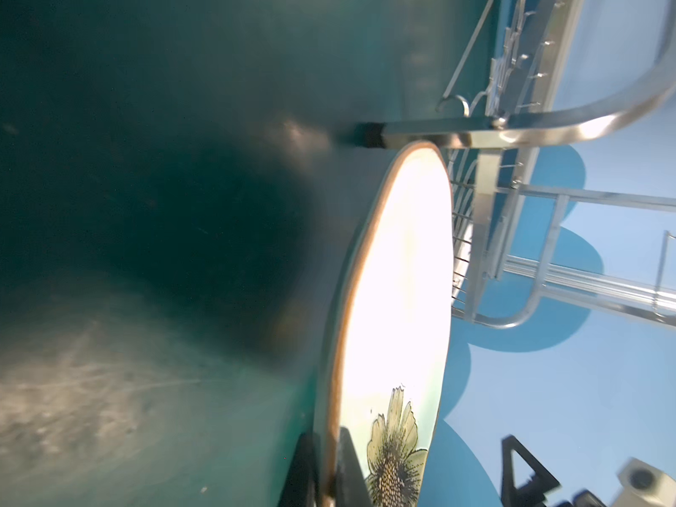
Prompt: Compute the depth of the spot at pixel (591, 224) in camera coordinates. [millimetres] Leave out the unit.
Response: 673

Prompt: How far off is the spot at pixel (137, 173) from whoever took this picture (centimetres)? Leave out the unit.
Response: 8.9

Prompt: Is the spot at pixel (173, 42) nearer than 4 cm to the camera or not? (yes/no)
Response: No

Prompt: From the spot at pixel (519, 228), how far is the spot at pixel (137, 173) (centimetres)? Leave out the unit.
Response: 82.6

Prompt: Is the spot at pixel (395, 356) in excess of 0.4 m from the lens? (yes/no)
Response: No

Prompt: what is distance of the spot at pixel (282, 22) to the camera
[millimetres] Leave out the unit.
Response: 123

